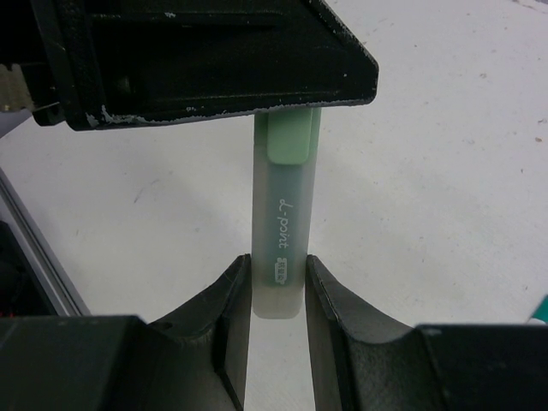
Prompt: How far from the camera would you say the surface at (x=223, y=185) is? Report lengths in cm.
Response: Estimated at 41.1 cm.

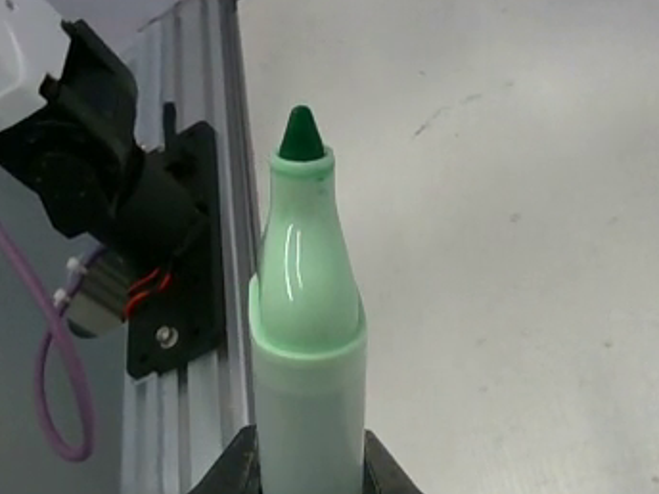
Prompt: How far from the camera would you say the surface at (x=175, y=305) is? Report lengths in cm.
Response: Estimated at 45.7 cm.

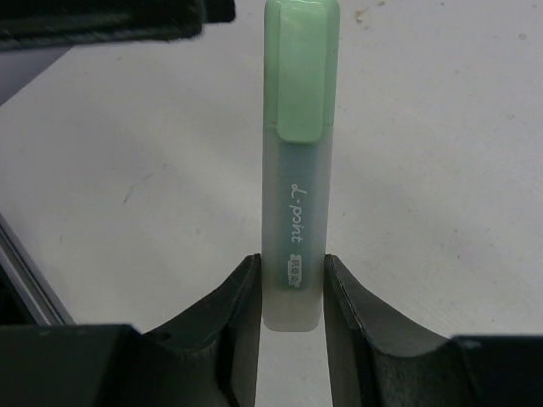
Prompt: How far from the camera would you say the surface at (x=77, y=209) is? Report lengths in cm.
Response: Estimated at 44.3 cm.

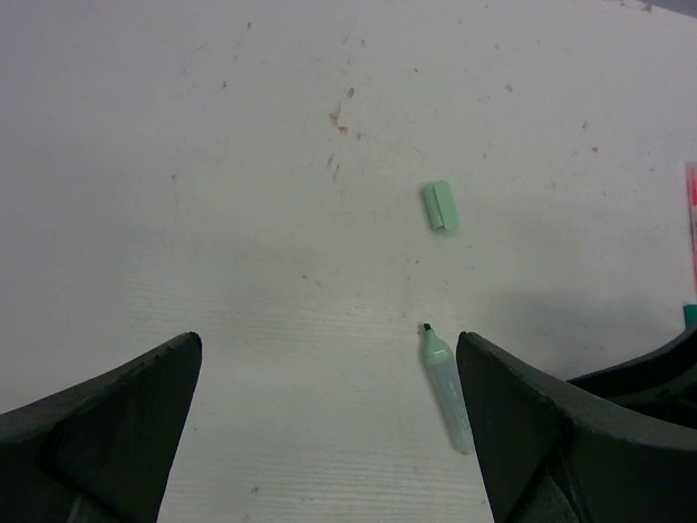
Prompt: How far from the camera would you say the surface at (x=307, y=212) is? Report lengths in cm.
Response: Estimated at 34.9 cm.

